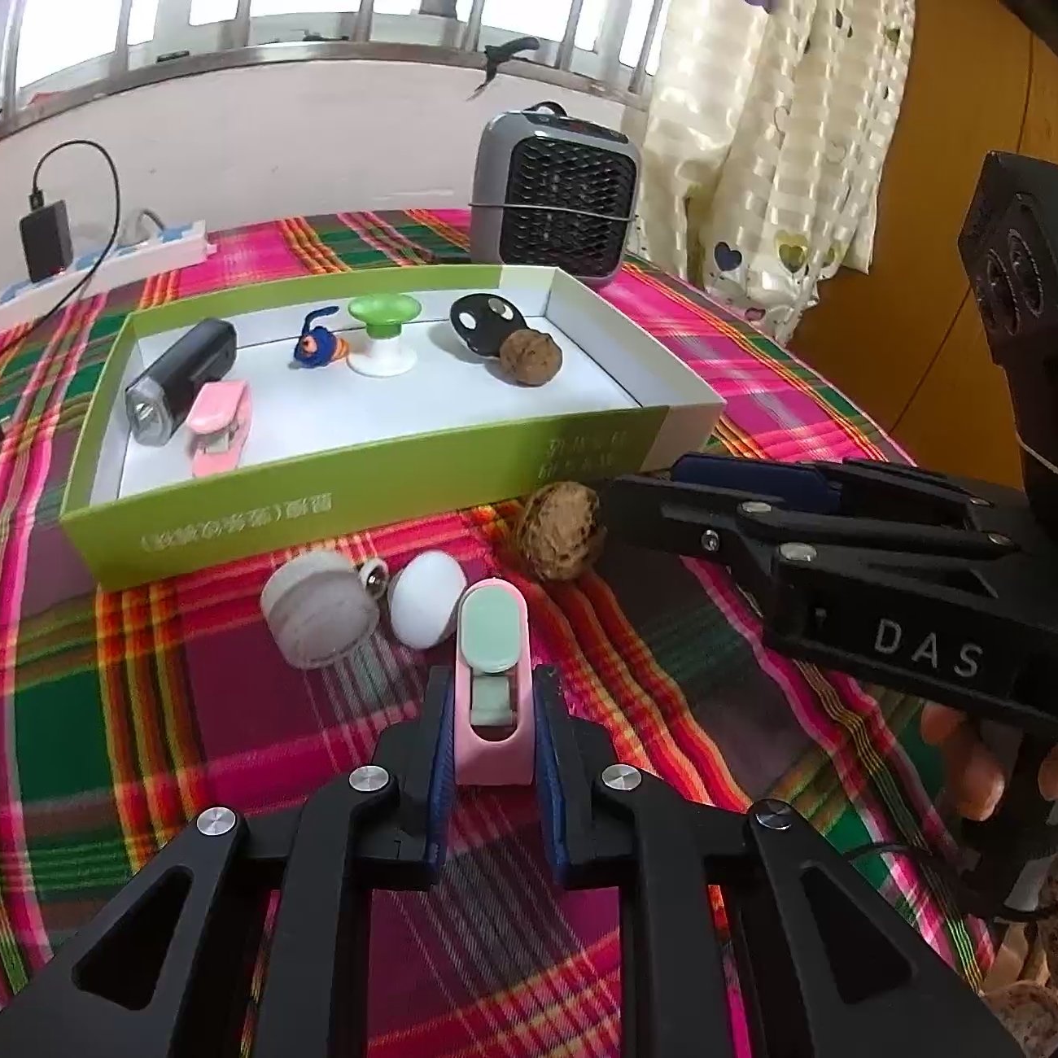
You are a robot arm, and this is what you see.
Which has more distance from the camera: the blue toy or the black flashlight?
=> blue toy
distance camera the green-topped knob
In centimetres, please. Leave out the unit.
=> 20.2
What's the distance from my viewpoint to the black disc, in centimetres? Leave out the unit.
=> 22.9
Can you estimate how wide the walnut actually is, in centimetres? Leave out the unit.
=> 2.5
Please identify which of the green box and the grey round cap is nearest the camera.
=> grey round cap
